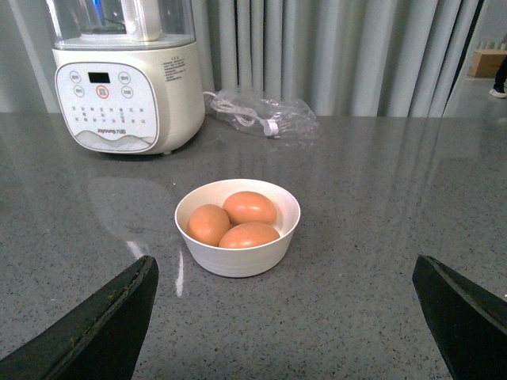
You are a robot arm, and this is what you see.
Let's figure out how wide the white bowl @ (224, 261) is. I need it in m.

0.109

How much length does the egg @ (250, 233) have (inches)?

2.0

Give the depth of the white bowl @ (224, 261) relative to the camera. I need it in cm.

26.5

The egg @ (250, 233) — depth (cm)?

27.6

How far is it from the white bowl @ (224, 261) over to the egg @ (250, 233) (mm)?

33

